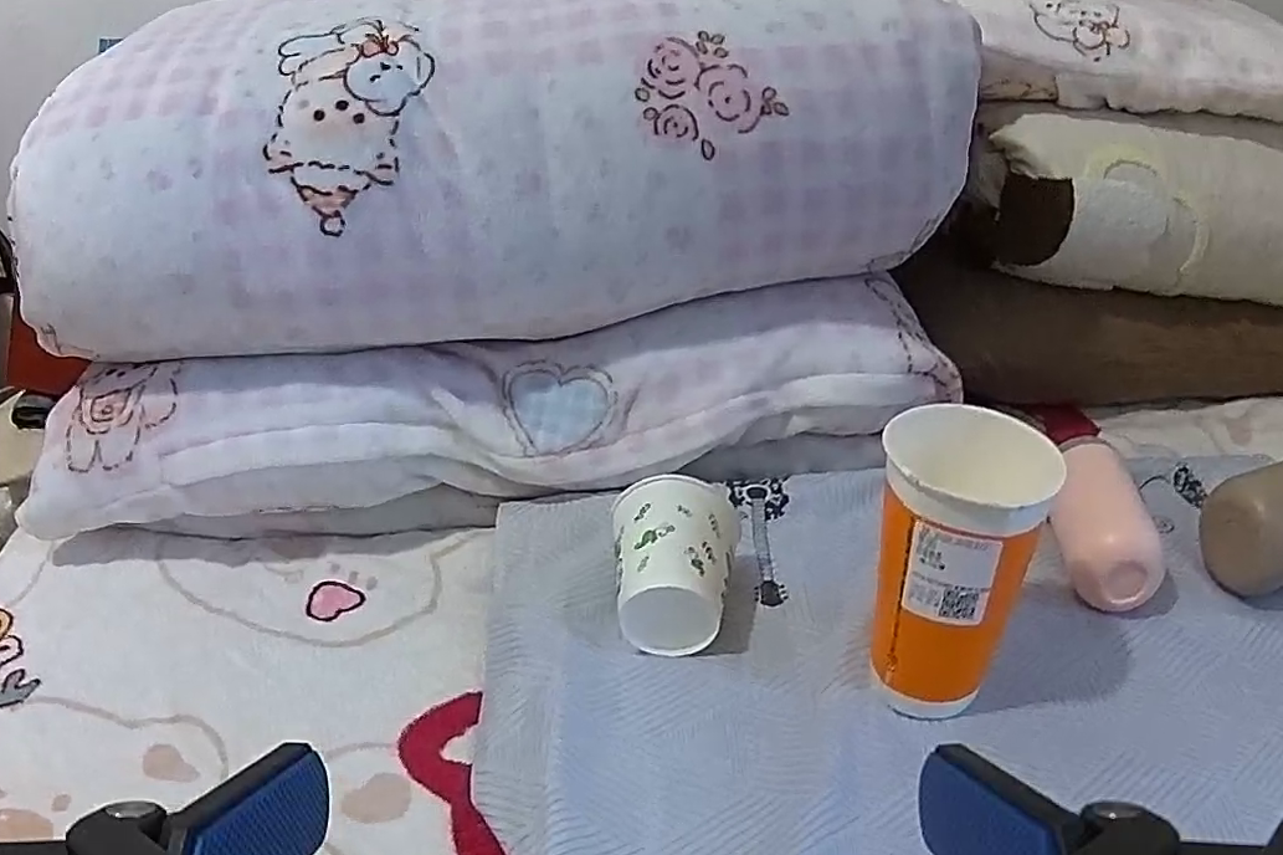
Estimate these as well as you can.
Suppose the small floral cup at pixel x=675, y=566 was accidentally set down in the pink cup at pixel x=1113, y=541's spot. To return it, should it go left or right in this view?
left

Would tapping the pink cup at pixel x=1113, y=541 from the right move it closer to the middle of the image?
yes

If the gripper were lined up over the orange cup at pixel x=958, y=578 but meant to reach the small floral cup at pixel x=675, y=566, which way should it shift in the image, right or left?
left

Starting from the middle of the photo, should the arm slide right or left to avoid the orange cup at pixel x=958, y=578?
left

